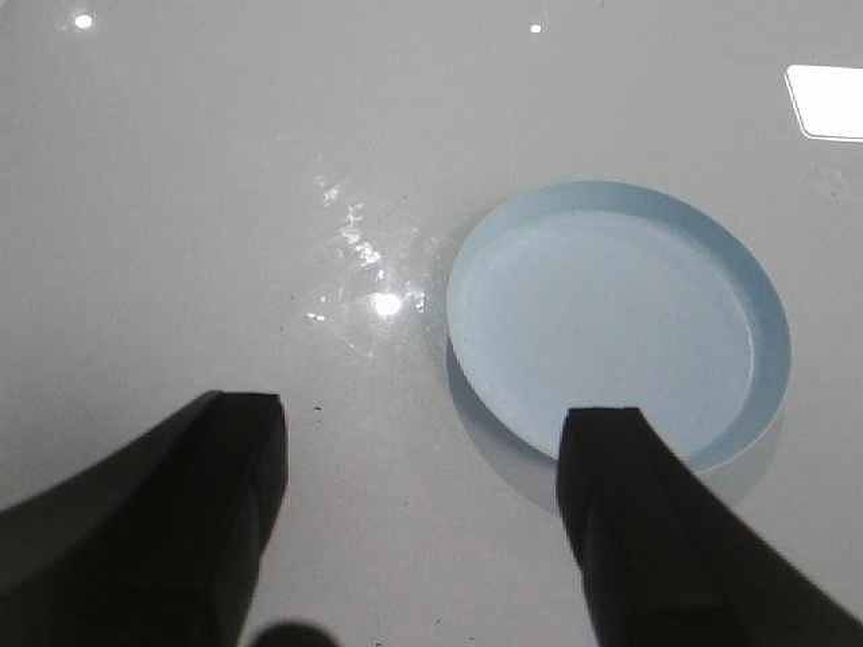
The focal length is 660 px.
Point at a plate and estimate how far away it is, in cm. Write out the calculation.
Location: (598, 293)
Endpoints: (447, 307), (789, 339)
Size in the image = √((789 - 447)² + (339 - 307)²) = 343 px
Physical size ≈ 18.7 cm
Depth = focal length · physical size / size in the image = 660 · 18.7 / 343 = 36.0 cm
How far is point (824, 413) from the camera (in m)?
0.356
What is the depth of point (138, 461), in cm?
8.7
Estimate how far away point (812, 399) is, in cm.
36.0
